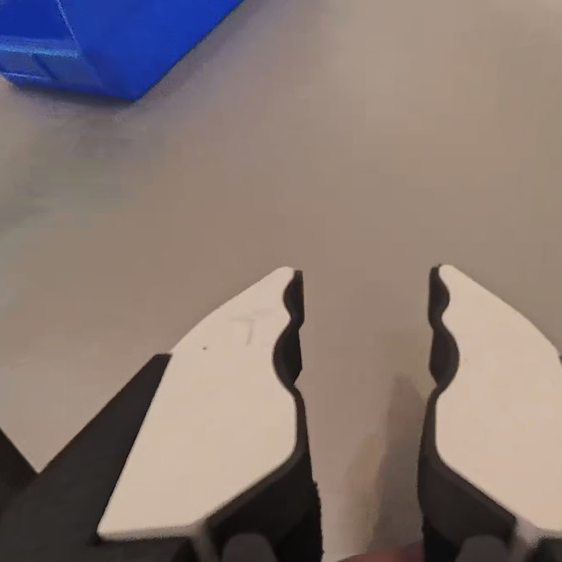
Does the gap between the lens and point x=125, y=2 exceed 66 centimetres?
nope
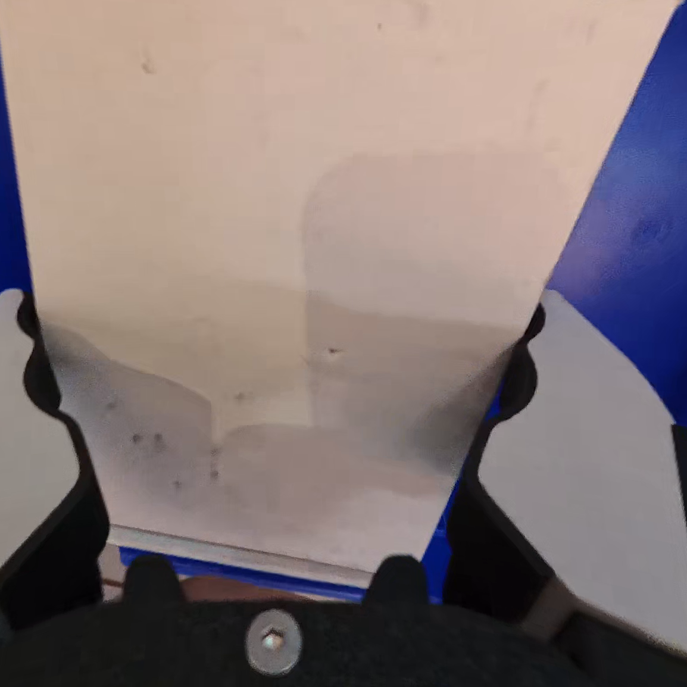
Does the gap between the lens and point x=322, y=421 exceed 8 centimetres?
yep
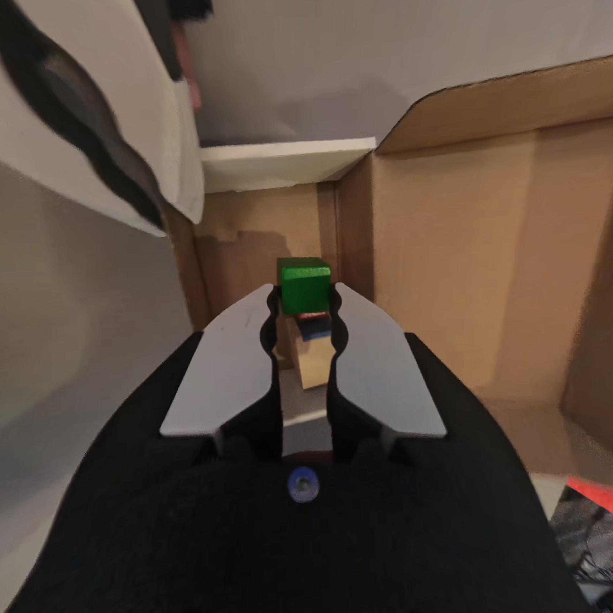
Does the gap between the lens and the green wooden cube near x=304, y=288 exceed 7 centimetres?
yep
